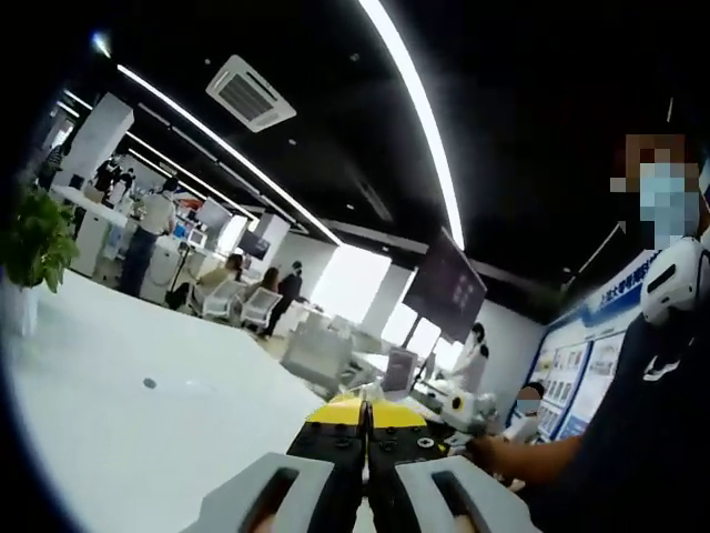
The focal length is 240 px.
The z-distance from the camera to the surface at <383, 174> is 2814 mm.
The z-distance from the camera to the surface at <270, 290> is 2925 mm.
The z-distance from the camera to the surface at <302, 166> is 3244 mm.
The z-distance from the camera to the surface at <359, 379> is 2290 mm.
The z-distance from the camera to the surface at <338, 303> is 5574 mm.
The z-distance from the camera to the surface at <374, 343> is 4508 mm.
